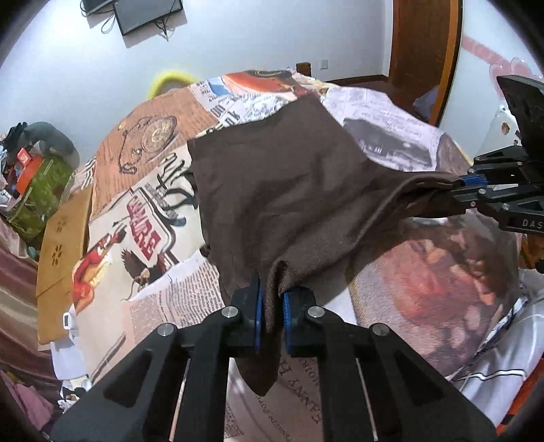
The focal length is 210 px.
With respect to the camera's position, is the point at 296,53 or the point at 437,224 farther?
the point at 296,53

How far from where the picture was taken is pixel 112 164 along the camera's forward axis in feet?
1.566

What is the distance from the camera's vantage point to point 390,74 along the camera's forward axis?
160.6 centimetres

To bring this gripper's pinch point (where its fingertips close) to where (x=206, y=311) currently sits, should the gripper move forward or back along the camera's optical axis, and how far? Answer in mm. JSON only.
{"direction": "forward", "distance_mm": 41}

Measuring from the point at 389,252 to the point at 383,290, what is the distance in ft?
0.128

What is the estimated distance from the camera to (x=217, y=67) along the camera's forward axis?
113.3 cm

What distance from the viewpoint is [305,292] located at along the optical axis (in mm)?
99

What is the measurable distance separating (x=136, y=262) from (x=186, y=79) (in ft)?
4.546

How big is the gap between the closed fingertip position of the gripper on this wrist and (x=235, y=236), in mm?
74

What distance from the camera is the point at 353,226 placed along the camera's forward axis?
0.144 meters

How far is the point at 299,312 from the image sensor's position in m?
0.083

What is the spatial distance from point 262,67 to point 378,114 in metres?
1.376

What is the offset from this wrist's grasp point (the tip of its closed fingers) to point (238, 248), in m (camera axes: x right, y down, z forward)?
(-0.030, -0.009, 0.054)

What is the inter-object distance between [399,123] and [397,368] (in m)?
0.389

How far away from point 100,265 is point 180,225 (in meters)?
0.171

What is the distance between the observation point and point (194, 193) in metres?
0.281

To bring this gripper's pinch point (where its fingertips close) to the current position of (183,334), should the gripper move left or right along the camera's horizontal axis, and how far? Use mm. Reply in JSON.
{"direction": "left", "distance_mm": 35}

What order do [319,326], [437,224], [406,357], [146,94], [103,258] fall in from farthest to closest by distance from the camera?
[146,94] → [103,258] → [437,224] → [319,326] → [406,357]

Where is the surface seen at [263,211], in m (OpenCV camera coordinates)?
(-0.008, -0.008, 0.200)

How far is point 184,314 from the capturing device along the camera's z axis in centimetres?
18.1

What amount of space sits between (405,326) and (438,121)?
4.803 ft

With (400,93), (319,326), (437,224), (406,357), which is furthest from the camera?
(400,93)

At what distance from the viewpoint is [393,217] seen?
0.149 m

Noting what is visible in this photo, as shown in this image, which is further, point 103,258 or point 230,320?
point 103,258

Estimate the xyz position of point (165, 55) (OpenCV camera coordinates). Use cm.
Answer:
(-68.6, -105.2, 89.3)

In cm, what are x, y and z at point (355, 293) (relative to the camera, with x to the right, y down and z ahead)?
(6.3, 5.6, 14.2)

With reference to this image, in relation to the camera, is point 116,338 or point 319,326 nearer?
point 319,326
